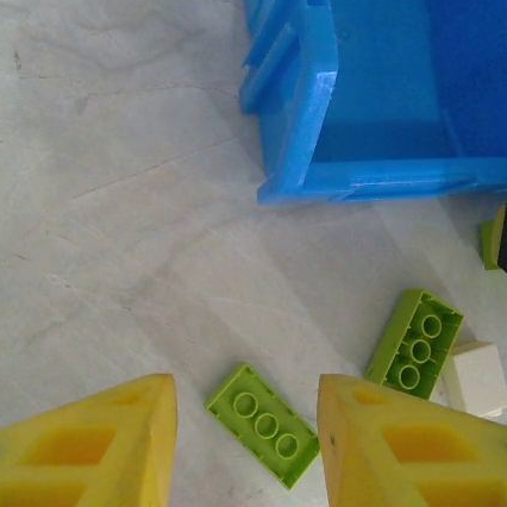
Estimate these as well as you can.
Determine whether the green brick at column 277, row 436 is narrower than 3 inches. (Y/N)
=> Y.
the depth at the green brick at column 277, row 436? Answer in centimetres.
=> Around 24.7 centimetres.
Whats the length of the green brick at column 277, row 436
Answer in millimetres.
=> Around 63 millimetres.
